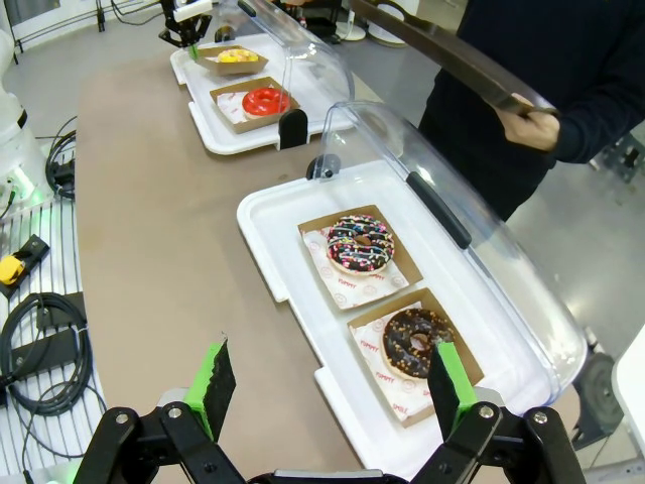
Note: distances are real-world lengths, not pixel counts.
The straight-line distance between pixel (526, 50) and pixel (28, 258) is one hundred two centimetres.
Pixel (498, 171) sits sixty-six centimetres from the camera.
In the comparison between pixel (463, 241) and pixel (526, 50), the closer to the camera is pixel (463, 241).
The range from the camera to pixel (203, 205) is fifty-five centimetres.
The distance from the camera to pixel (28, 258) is fifty-eight centimetres.
